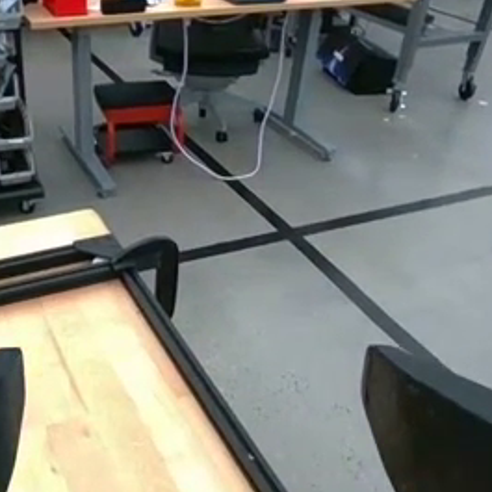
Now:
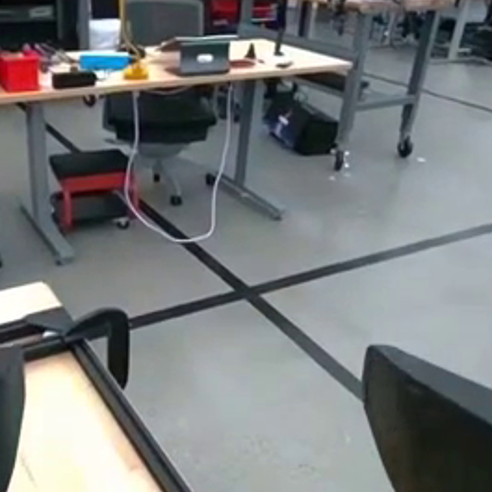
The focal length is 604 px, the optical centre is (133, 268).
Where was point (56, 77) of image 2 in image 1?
[105, 1]
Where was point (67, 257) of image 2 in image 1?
[109, 189]
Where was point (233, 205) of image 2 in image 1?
[280, 143]
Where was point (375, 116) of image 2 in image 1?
[438, 53]
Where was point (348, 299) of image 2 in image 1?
[394, 245]
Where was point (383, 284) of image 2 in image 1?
[433, 232]
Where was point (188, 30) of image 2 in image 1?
out of view
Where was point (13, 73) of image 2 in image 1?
out of view
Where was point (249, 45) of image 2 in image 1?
out of view
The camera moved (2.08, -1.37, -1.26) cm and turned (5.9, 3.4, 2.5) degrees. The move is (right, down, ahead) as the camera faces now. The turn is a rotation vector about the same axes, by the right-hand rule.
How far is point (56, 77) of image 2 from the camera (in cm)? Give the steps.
Same point in image 1: (105, 1)
Lens distortion: small
Corrected for the turn = (105, 1) rotated by (-5.9, -3.4, -2.5) degrees = (61, 73)
Parallax in x = 61 - 56 = 5 px, too small to triangulate
Depth ≈ 236.0 cm
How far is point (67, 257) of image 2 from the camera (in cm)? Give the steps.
Same point in image 1: (109, 189)
Lens distortion: small
Corrected for the turn = (109, 189) rotated by (-5.9, -3.4, -2.5) degrees = (71, 253)
Parallax in x = 71 - 67 = 4 px, too small to triangulate
Depth ≈ 267.9 cm
